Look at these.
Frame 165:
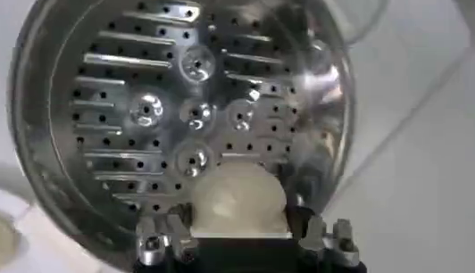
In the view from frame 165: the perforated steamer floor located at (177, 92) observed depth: 306 mm
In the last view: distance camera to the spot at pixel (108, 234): 266 mm
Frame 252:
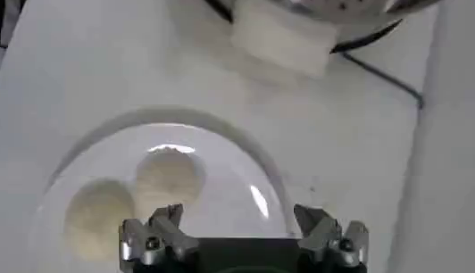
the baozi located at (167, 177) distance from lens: 387 mm
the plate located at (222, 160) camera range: 400 mm
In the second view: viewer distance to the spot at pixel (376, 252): 454 mm
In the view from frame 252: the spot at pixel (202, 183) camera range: 397 mm
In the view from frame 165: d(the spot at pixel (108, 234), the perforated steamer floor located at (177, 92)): 154 mm
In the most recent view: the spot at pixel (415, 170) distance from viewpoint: 476 mm
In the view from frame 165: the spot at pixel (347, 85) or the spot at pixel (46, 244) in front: the spot at pixel (46, 244)
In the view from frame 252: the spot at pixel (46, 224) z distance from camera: 340 mm
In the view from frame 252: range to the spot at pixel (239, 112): 427 mm
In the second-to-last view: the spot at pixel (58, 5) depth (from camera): 219 mm
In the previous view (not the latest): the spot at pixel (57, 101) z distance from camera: 262 mm
